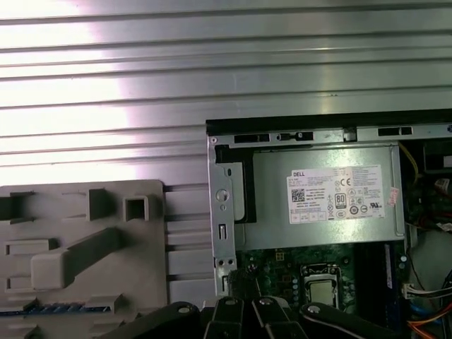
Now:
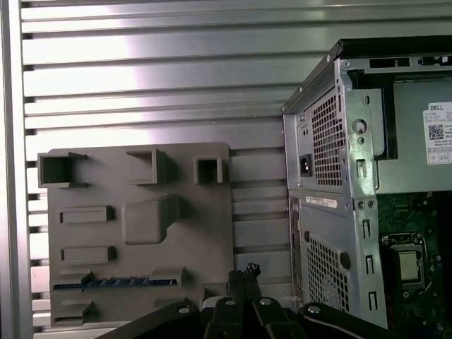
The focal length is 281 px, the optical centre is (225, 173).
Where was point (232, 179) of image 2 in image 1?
[166, 213]
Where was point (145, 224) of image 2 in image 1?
[51, 273]
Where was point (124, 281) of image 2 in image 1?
[64, 307]
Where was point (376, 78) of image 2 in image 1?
[238, 152]
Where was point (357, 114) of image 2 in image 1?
[220, 184]
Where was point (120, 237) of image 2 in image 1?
hidden
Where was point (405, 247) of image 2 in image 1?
[320, 277]
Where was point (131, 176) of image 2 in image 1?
[74, 211]
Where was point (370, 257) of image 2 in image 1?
hidden
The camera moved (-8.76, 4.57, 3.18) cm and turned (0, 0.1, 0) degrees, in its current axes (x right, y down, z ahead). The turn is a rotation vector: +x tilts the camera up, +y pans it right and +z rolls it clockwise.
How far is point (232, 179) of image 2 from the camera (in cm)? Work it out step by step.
Same point in image 1: (166, 213)
Lens distortion: small
With the camera's turn undone = (166, 213) rotated by (0, -0.1, 0) degrees = (165, 213)
Parallax in x = 165 - 232 = -67 px
Pixels from centre = 165 - 225 = -60 px
Depth = (focal length * move right - pixels from centre * move ahead) / parallax = (281 * (-8.76) - (-60) * 3.18) / (-67) = (-2461.56 - (-190.8)) / (-67) = -2270.76 / (-67) = 33.9 cm
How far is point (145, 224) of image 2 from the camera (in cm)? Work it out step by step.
Same point in image 1: (51, 273)
Lens distortion: small
With the camera's turn undone = (51, 273) rotated by (0, -0.1, 0) degrees = (50, 273)
Parallax in x = 50 - 145 = -95 px
Pixels from centre = 50 - 225 = -175 px
Depth = (focal length * move right - pixels from centre * move ahead) / parallax = (281 * (-8.76) - (-175) * 3.18) / (-95) = (-2461.56 - (-556.5)) / (-95) = -1905.06 / (-95) = 20.1 cm
